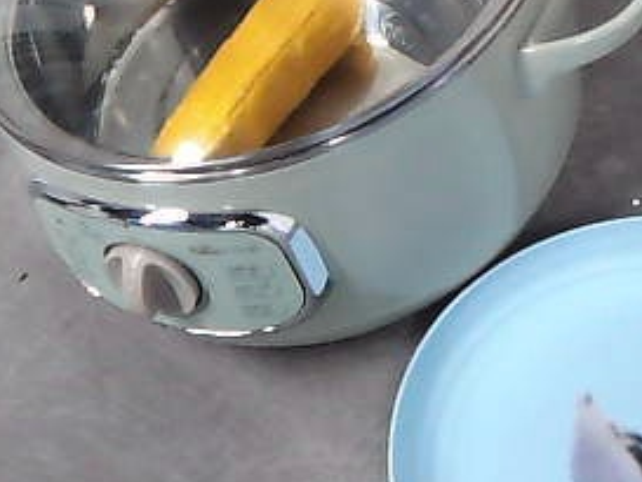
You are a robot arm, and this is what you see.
What's the range from the camera to the point at (278, 175), in millimeters?
The point at (278, 175) sits about 358 mm away.
What's the range from the camera to the point at (384, 36), in millimeters?
The point at (384, 36) sits about 506 mm away.
What's the range from the camera to the point at (567, 278), in millimeters?
The point at (567, 278) sits about 447 mm away.
What's the range from the camera to the point at (179, 447), in millimeters?
The point at (179, 447) sits about 455 mm away.
What's the range from the camera to the point at (156, 459), in millimeters?
The point at (156, 459) sits about 454 mm away.
What's the range from the camera to the point at (365, 431), in millimeters?
The point at (365, 431) sits about 442 mm away.
Taking depth into account, what's the distance between the point at (278, 175) and the point at (384, 36), in millimeters?
About 171 mm apart.
